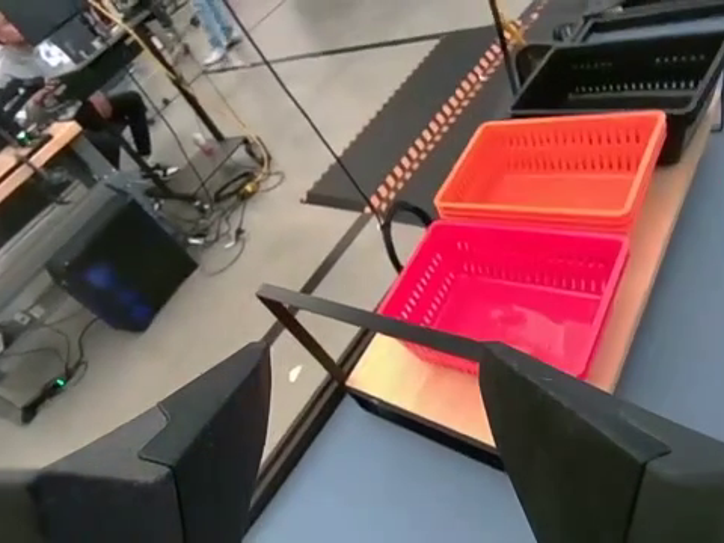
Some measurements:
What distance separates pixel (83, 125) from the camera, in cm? ~282.7 cm.
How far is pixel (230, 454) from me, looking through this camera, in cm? ~6.9 cm.
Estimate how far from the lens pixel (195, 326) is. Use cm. ~234.5 cm.
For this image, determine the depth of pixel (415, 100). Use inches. ~108.4 in.
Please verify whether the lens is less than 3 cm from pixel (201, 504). No.
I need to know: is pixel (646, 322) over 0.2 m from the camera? Yes.
